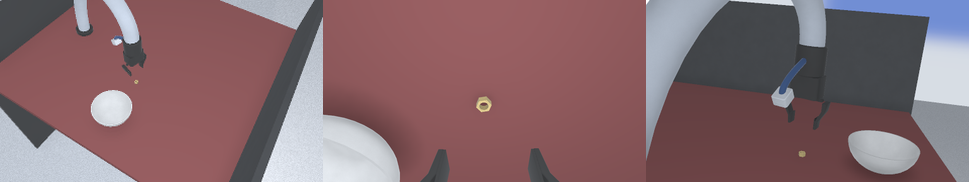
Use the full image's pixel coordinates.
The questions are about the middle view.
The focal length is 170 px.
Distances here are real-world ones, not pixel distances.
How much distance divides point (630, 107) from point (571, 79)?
97 millimetres

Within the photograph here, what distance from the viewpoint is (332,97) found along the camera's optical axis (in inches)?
7.64

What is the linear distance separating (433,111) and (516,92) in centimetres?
10.6

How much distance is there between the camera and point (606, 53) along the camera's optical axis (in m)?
0.17

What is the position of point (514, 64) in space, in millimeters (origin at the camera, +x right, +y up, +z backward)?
(33, 29, -179)

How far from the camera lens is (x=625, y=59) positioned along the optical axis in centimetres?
17.9

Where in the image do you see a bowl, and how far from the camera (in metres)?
[351, 162], 0.247 metres

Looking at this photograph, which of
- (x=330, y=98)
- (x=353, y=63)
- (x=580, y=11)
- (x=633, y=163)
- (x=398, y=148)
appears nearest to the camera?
(x=580, y=11)

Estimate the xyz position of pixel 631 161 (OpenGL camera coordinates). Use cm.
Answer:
(23.8, -11.6, -27.0)

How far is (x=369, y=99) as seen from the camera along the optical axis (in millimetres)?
198

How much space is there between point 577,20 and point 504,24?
0.228ft

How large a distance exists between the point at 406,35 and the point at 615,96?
0.25 metres

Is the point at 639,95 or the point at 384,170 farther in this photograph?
the point at 639,95

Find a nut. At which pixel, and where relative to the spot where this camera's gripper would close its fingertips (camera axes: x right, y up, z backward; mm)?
[484, 107], offset (-4, 32, -75)

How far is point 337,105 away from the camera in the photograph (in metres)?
0.20

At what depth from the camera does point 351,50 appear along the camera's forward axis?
0.17 m

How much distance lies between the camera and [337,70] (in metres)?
0.18

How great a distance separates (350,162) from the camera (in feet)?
0.81

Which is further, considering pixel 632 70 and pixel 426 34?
pixel 632 70
